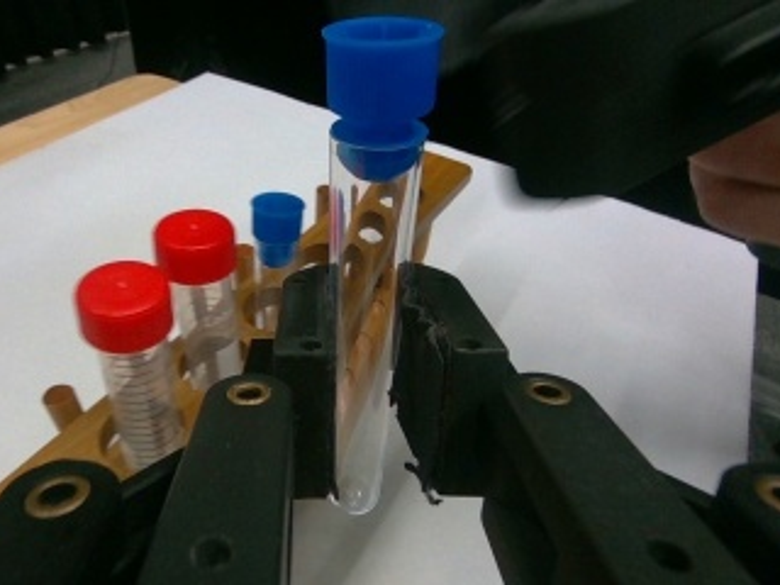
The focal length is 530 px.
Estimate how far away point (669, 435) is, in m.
0.25
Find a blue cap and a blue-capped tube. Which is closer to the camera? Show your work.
Blue cap: pixel (279, 208), depth ≈ 15.9 cm
Blue-capped tube: pixel (383, 47), depth ≈ 5.6 cm
Compare the depths: 5.6 < 15.9
Closer to the camera: blue-capped tube
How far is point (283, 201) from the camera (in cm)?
16.3
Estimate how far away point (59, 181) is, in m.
0.39
